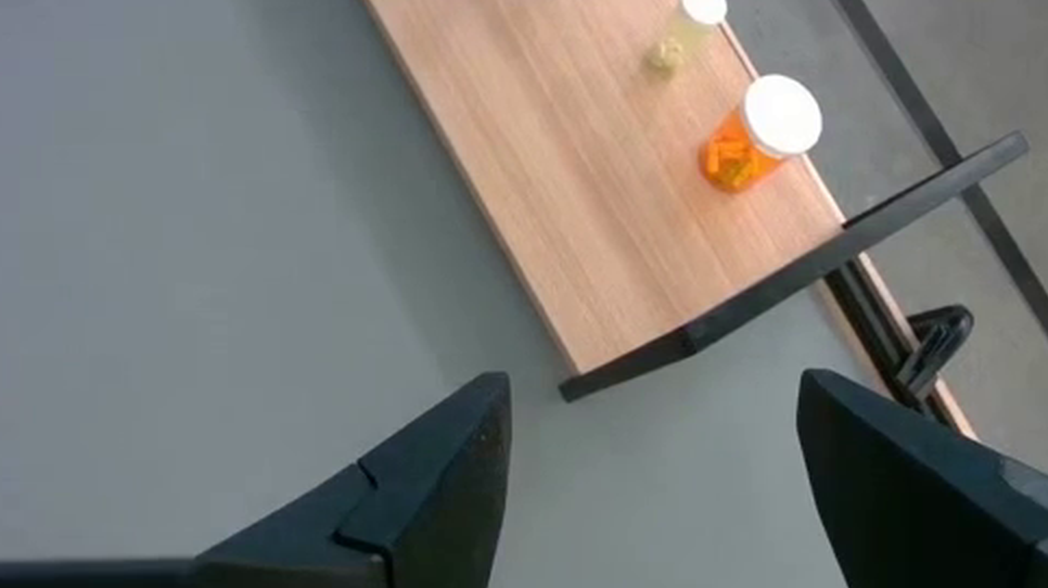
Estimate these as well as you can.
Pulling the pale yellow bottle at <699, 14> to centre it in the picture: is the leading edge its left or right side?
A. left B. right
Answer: A.
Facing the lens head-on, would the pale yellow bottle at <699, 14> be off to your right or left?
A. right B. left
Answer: B.
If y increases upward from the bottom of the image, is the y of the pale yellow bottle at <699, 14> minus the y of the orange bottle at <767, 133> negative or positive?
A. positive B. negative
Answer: A.
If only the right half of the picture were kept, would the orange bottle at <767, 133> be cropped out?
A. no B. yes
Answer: A.
